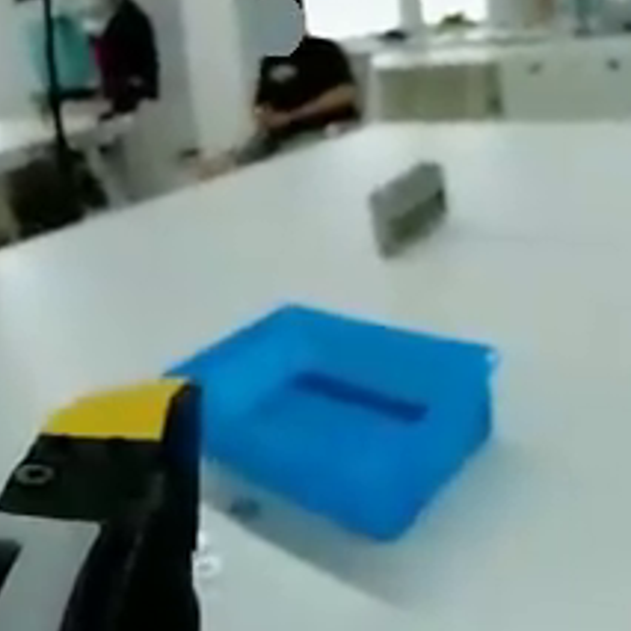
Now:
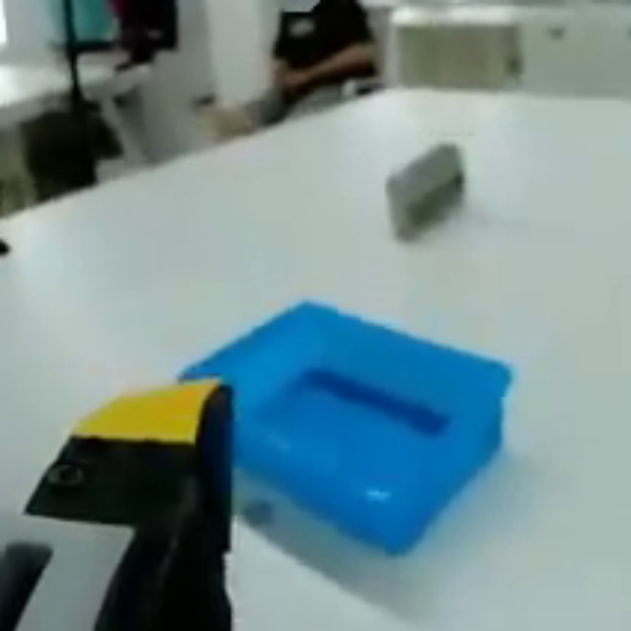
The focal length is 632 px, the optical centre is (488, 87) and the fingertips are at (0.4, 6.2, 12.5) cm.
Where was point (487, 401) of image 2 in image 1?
[474, 387]
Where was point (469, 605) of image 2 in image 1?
[462, 591]
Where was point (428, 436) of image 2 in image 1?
[413, 426]
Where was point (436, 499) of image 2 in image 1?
[426, 487]
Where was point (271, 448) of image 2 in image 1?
[258, 448]
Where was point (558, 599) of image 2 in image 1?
[558, 581]
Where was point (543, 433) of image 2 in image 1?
[536, 423]
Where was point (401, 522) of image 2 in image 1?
[390, 511]
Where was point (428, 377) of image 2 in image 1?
[413, 370]
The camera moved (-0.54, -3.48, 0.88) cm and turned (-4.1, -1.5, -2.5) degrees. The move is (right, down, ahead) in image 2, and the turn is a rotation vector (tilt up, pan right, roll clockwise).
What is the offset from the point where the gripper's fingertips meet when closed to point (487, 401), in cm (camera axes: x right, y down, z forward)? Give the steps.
In image 1: (474, 387)
Lens distortion: too large to triangulate
Depth ≈ 29.9 cm
Right of the camera ≈ 0.0 cm
Down from the camera ≈ 16.3 cm
Offset = (right, down, depth) − fingertips = (0.0, 16.3, 29.9) − (0.4, 6.2, 12.5) = (-0.4, 10.1, 17.4) cm
Between the fingers? no
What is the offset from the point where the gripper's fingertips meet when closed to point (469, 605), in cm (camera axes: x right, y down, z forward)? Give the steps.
In image 1: (462, 591)
Lens distortion: too large to triangulate
Depth ≈ 21.7 cm
Right of the camera ≈ -0.8 cm
Down from the camera ≈ 23.7 cm
Offset = (right, down, depth) − fingertips = (-0.8, 23.7, 21.7) − (0.4, 6.2, 12.5) = (-1.2, 17.5, 9.2) cm
Between the fingers? no
